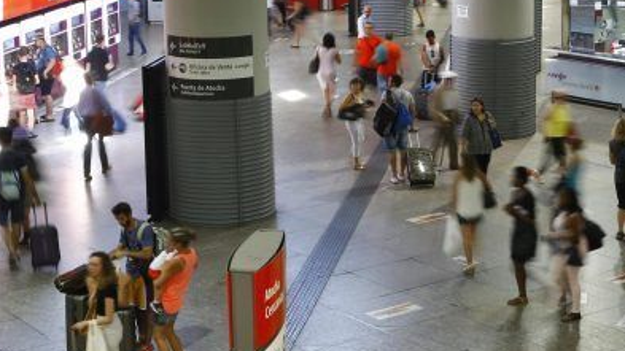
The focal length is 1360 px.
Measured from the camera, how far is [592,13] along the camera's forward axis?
77.6ft

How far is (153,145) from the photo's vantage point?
55.3 ft

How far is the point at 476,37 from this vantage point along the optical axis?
70.4ft

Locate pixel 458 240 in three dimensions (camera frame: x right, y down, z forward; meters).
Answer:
(1.58, 0.70, 14.83)

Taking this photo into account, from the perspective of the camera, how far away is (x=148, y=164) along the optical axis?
16809 millimetres

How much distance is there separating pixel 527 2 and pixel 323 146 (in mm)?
3912

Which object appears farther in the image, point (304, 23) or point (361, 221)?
point (304, 23)

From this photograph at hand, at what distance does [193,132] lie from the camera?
54.7 ft

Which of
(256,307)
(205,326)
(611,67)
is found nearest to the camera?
(256,307)

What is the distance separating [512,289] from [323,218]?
360 centimetres

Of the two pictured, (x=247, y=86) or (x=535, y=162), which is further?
(x=535, y=162)

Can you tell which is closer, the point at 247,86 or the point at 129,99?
the point at 247,86

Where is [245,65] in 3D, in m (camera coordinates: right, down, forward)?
(-0.81, -1.33, 16.48)

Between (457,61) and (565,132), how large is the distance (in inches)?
187

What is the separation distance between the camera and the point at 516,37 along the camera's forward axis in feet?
70.2

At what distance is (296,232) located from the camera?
16550mm

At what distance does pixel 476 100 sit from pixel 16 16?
10.2 meters

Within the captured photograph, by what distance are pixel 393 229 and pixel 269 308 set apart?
8.51 meters

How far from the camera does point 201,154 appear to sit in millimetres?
16692

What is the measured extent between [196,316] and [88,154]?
19.5 feet

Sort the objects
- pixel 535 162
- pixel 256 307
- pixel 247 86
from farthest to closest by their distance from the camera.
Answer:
1. pixel 535 162
2. pixel 247 86
3. pixel 256 307

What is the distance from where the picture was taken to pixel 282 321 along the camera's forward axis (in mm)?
8554

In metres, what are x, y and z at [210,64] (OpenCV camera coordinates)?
(-1.23, -1.34, 16.38)
